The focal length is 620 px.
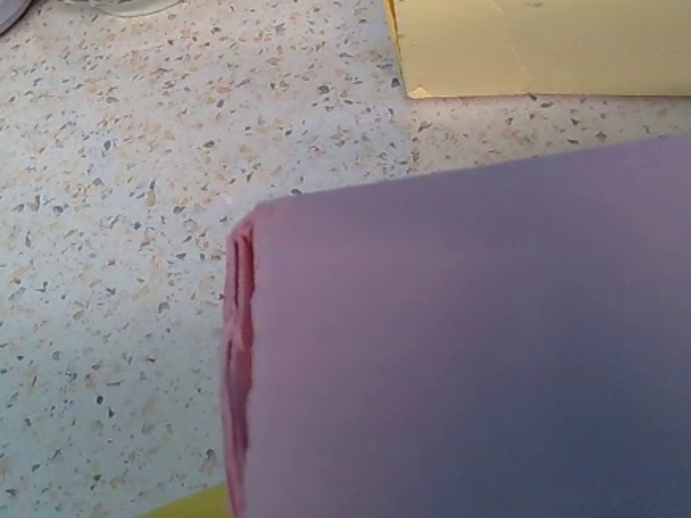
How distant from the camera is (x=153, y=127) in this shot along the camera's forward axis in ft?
0.654

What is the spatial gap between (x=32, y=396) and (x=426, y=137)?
129 millimetres

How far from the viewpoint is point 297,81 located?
19.6 cm

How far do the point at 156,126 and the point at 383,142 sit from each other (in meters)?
0.076

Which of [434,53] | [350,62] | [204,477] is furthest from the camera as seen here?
[350,62]

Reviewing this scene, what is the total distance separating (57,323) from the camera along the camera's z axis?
17.2cm

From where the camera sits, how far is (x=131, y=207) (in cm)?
18.6

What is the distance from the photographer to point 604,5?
0.146m

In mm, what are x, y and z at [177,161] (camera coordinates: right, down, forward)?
(-52, -30, 191)

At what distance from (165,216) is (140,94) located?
5.3cm

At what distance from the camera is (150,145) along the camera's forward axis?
196 mm

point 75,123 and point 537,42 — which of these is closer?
point 537,42

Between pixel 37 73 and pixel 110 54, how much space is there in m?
0.029

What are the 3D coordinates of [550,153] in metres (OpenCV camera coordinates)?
(0.055, -0.028, 0.166)

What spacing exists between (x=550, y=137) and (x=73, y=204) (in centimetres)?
14.3

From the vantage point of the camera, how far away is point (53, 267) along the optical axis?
0.595ft

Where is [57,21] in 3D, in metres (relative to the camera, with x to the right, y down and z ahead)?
(-0.110, -0.091, 0.234)

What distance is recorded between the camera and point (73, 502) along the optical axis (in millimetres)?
148

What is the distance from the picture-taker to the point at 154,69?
21.2cm

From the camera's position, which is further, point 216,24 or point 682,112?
point 216,24

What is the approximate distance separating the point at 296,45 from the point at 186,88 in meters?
0.039

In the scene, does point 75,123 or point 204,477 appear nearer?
point 204,477

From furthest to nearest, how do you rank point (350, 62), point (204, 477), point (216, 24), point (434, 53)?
point (216, 24)
point (350, 62)
point (434, 53)
point (204, 477)
